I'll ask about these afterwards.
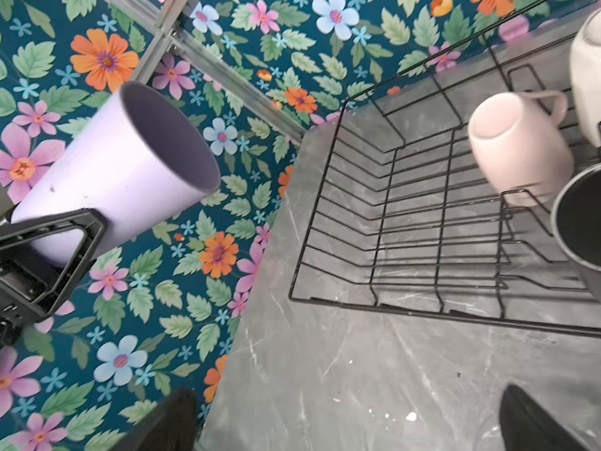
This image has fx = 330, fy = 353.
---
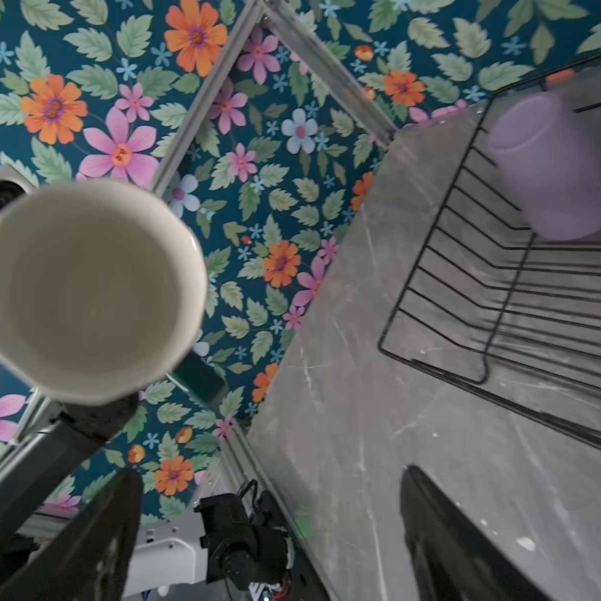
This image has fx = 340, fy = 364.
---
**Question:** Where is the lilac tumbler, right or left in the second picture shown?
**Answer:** right

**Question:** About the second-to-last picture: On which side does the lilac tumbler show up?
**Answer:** left

